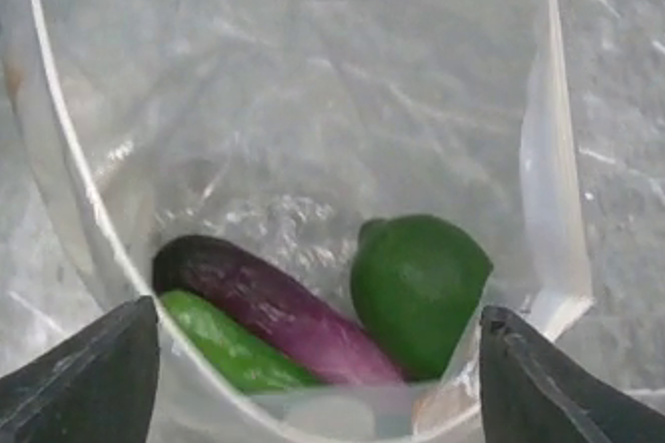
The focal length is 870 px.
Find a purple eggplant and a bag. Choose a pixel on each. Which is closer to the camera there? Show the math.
Purple eggplant: pixel (204, 268), depth ≈ 38.0 cm
Bag: pixel (258, 104), depth ≈ 46.6 cm
Compare the depths: 38.0 < 46.6
Answer: purple eggplant
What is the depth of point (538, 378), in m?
0.10
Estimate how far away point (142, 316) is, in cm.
13.8
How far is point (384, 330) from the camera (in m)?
0.37
